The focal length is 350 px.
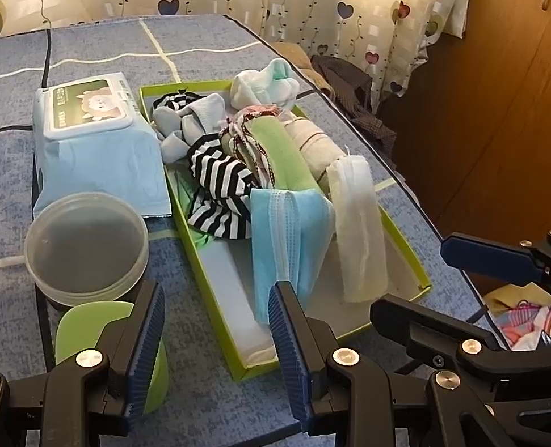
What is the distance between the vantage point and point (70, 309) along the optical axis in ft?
0.49

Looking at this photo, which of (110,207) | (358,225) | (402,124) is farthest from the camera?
(402,124)

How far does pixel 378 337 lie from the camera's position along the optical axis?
0.777 ft

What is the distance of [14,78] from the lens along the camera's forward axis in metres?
0.33

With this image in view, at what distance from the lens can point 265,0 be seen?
2.157ft

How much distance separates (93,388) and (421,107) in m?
1.10

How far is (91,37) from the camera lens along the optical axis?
0.43m

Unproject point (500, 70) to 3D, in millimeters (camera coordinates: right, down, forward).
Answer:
(624, -384, 727)

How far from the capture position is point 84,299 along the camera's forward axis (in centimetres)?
14.4

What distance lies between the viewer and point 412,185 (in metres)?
1.10

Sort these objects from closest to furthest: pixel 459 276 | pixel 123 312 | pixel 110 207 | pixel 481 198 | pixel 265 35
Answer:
pixel 123 312, pixel 110 207, pixel 459 276, pixel 265 35, pixel 481 198

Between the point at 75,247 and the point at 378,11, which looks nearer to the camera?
the point at 75,247

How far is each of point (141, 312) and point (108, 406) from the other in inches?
1.34

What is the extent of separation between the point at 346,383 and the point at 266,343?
0.14 metres

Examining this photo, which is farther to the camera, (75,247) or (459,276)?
(459,276)

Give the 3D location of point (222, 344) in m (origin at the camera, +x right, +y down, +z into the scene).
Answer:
(-0.030, 0.072, 0.197)

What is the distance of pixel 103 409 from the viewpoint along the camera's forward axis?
0.203 feet

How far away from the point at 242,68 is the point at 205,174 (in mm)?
269

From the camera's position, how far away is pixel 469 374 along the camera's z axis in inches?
3.55

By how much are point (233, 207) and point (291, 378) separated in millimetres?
149

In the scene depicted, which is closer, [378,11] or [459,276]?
[459,276]

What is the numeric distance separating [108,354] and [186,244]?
0.501 ft

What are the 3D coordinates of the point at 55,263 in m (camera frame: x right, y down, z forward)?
(-0.110, 0.022, 0.151)
